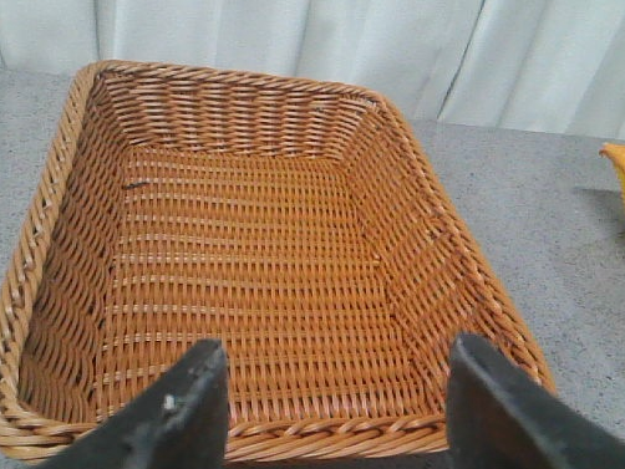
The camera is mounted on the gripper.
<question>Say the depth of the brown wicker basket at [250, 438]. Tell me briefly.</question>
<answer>Somewhere near 9.1 inches.</answer>
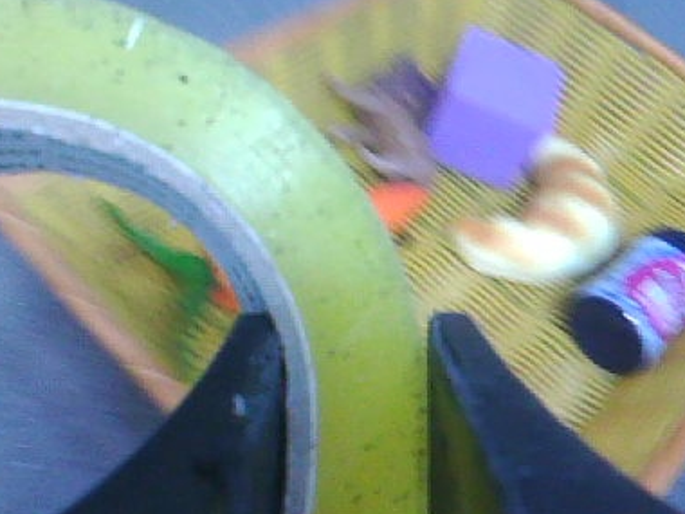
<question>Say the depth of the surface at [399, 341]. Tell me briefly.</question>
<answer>Somewhere near 4.3 inches.</answer>
